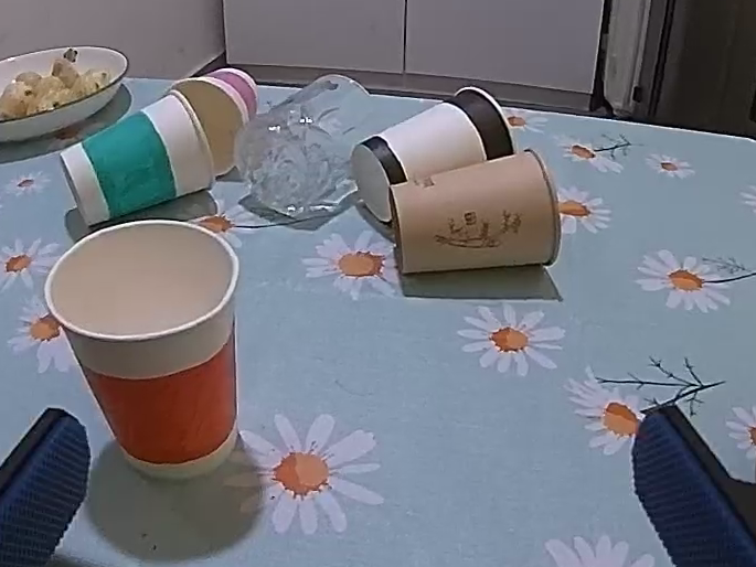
To make the brown paper cup @ (476, 216) bump the orange-and-white paper cup @ (158, 349) by a sideways shove, should the shove go leftward or rightward, as the camera sees it?
[A] leftward
[B] rightward
[A] leftward
A box must be placed so both the teal-banded cup @ (139, 163) and the black-rimmed white cup @ (434, 147) are to its right in the image. Which one should it sit just beside, the teal-banded cup @ (139, 163) or the black-rimmed white cup @ (434, 147)?
[A] the teal-banded cup
[B] the black-rimmed white cup
[A] the teal-banded cup
Which of the orange-and-white paper cup @ (158, 349) or the brown paper cup @ (476, 216) leaves more empty space between itself and the bottom of the image?
[A] the orange-and-white paper cup
[B] the brown paper cup
[B] the brown paper cup
In this photo, which edge of the black-rimmed white cup @ (434, 147) faces toward the orange-and-white paper cup @ (158, 349): right or left?
[A] left
[B] right
[A] left
Sweeping a sheet leftward across the whole view, which ends up covered first: the teal-banded cup @ (139, 163) or the brown paper cup @ (476, 216)?
[A] the brown paper cup
[B] the teal-banded cup
[A] the brown paper cup
First claim: the orange-and-white paper cup @ (158, 349) is closer to the camera than the brown paper cup @ (476, 216). Second claim: the brown paper cup @ (476, 216) is closer to the camera than the orange-and-white paper cup @ (158, 349). Which should be rejected, the second claim or the first claim?
[A] the second claim
[B] the first claim
[A] the second claim
